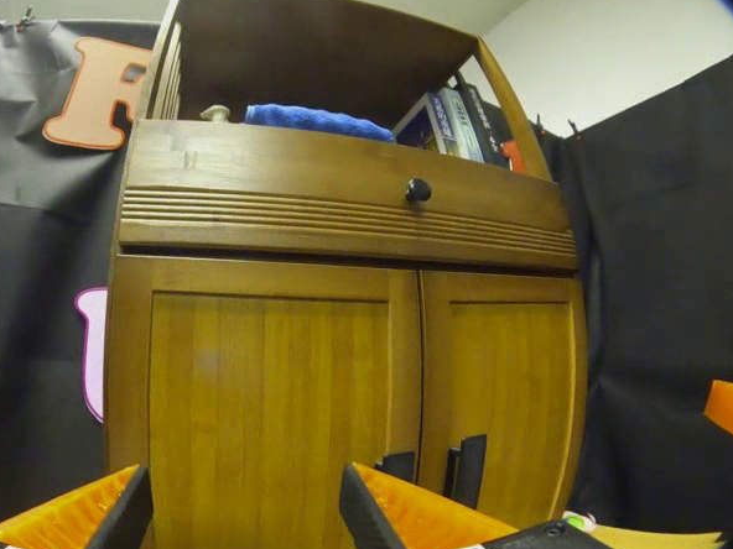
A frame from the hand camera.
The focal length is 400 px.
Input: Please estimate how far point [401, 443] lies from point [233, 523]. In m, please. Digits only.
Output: 0.163
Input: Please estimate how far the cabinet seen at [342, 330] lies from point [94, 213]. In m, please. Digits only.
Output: 0.510
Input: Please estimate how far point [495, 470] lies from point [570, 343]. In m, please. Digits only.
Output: 0.195
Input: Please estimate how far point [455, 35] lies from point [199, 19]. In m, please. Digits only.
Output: 0.452
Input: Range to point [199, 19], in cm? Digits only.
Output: 48.4
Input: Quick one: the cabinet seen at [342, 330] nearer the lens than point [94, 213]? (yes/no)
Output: yes
